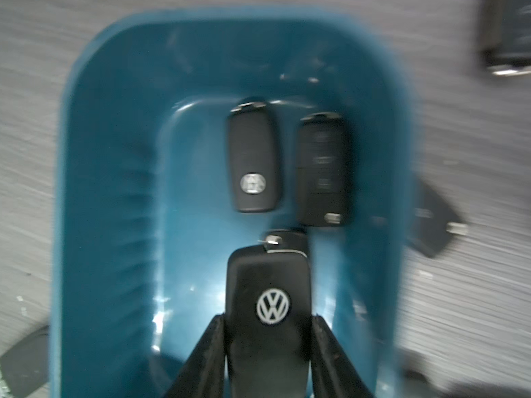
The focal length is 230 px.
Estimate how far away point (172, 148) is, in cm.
16.5
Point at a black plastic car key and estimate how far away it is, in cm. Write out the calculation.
Location: (267, 313)
Endpoints: (224, 314), (311, 314)
Span in pixels = 311 − 224 = 87 px
Actual span ≈ 3.1 cm
Depth = focal length × actual span ÷ span in pixels = 230 × 3.1 ÷ 87 = 8.2 cm
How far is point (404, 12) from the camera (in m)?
0.147
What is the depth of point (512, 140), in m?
0.141
